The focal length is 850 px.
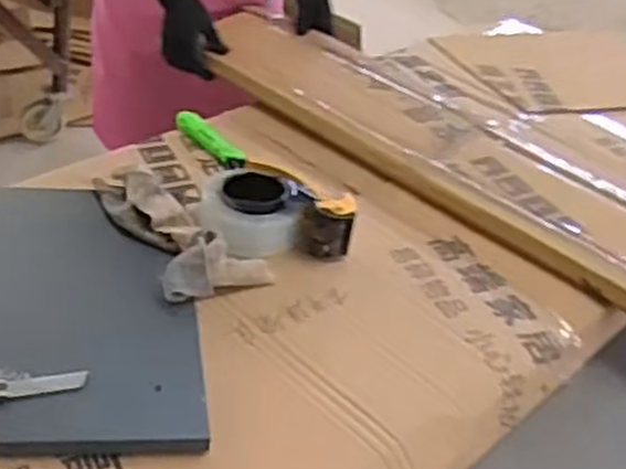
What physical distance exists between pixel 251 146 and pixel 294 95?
117 millimetres

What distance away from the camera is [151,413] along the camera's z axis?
0.744 meters

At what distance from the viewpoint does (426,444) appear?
2.655 feet

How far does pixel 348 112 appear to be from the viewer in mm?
1193

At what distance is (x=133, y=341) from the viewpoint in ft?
2.633

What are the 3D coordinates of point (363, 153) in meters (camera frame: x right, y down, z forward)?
(0.067, -0.107, 1.137)

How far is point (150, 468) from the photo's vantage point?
71.6 cm

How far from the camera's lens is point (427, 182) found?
3.609 ft

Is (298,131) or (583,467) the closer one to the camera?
(583,467)

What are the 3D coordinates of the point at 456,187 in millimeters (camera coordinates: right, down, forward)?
(181, -60, 1095)

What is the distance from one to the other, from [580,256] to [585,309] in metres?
0.069

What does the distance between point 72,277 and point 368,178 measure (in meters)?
0.429

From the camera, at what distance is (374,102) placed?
1.218 m

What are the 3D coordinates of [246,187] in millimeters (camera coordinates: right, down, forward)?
(-76, -54, 971)

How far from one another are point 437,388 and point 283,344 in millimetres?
158

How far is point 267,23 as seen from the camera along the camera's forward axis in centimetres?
134.8

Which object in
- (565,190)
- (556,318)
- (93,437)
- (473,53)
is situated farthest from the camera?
(473,53)

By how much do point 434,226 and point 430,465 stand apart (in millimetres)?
339

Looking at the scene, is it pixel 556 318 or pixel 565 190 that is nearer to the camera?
pixel 556 318

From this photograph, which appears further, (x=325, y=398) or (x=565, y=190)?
(x=565, y=190)

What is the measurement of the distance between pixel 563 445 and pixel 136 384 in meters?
0.435

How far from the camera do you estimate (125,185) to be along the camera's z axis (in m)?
0.959

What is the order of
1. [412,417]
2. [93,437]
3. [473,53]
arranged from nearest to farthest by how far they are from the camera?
[93,437], [412,417], [473,53]
